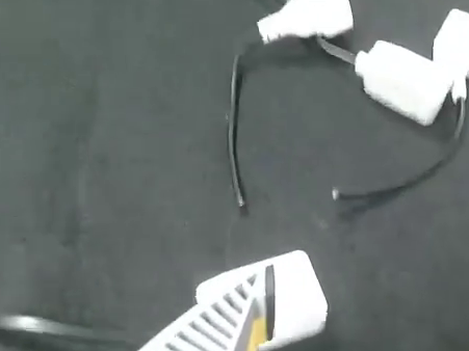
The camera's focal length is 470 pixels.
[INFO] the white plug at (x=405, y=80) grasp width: 3.5 cm
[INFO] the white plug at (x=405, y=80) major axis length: 5.8 cm
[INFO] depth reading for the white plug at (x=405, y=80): 27.5 cm
